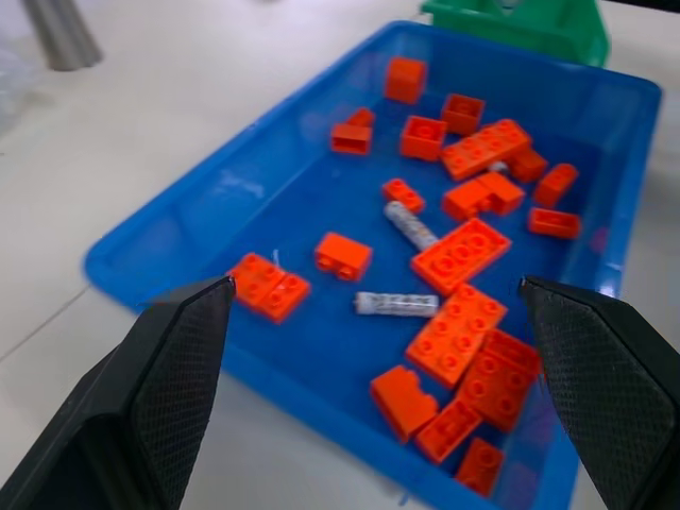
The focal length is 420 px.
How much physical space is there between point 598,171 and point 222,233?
28.9 centimetres

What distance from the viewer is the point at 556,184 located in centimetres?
29.1

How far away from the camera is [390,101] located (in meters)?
0.389

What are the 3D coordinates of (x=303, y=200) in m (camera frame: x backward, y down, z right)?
(-0.303, -0.044, -0.027)

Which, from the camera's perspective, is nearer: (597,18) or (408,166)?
(408,166)

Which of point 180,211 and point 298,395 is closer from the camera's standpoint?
point 298,395

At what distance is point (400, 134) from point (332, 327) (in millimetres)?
195

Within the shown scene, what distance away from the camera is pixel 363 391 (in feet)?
0.705

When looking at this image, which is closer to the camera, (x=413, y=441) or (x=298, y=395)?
(x=298, y=395)

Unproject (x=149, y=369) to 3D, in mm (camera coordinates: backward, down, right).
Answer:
(-62, 16, -28)

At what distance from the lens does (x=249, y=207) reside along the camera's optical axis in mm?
283

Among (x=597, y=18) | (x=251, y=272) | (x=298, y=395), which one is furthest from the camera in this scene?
(x=597, y=18)

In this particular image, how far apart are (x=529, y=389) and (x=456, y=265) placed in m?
0.083

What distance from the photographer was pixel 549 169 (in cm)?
32.8

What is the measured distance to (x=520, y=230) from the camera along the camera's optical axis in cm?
28.6

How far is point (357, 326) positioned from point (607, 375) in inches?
6.94

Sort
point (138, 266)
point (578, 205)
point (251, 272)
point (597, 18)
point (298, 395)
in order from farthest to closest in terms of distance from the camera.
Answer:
point (597, 18) → point (578, 205) → point (251, 272) → point (138, 266) → point (298, 395)

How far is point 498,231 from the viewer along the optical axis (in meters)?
0.286

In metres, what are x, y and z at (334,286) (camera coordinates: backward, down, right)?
(-0.257, 0.016, -0.004)

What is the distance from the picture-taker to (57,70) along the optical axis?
1.417 ft

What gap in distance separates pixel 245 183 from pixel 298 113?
0.217 ft

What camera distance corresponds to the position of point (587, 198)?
1.002 feet

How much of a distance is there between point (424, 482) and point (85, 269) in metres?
0.175
